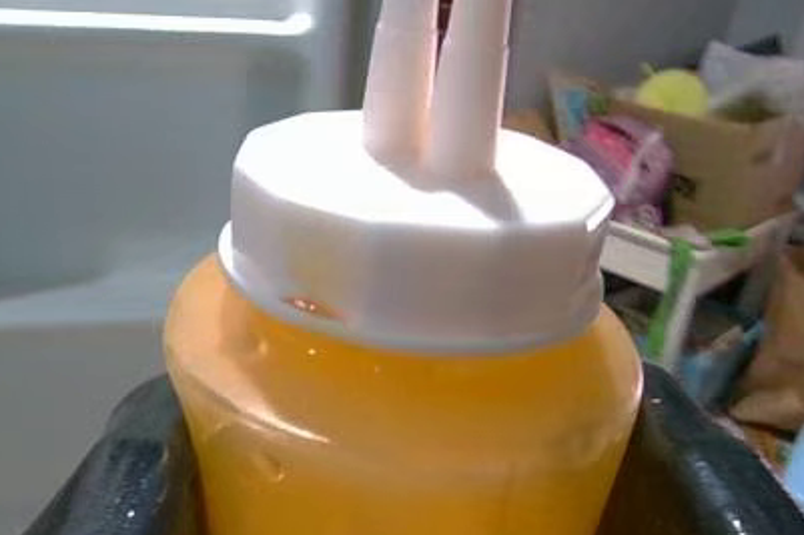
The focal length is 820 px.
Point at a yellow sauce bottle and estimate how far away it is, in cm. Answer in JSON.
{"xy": [404, 467], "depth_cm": 6.4}
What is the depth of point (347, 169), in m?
0.068
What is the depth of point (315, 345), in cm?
6.8
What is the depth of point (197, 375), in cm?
7.1
